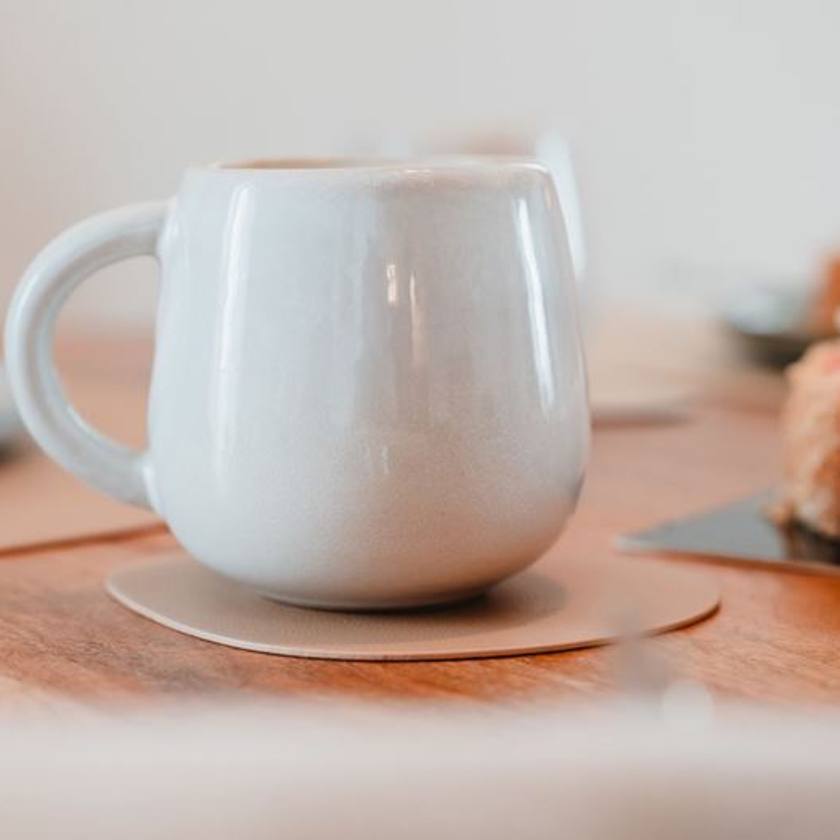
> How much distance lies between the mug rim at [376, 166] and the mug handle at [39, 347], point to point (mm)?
~80 mm
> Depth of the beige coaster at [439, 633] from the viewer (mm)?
Roughly 462 mm from the viewpoint.
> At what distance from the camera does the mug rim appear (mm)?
Roughly 462 mm from the viewpoint.
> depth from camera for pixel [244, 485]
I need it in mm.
The camera is 460 mm from pixel [244, 485].
